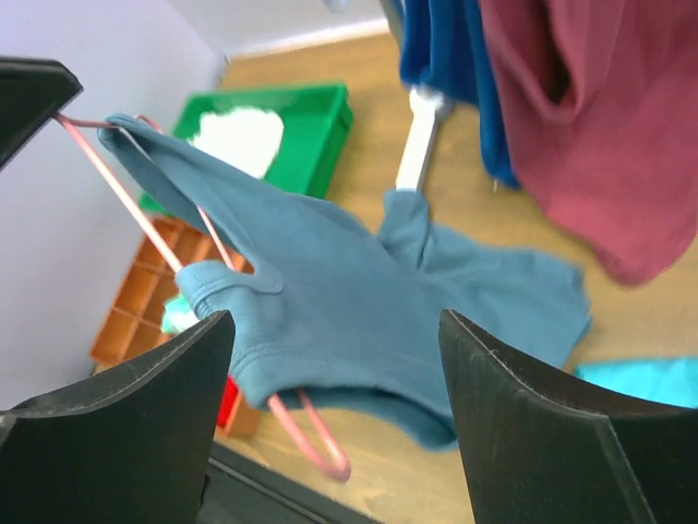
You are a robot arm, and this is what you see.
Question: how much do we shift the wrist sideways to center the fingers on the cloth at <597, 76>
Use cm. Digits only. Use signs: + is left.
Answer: -21.4

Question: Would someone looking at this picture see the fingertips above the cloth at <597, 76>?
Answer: no

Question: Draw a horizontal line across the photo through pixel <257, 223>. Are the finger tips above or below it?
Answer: below

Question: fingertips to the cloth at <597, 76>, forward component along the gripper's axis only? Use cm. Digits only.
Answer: 26.7

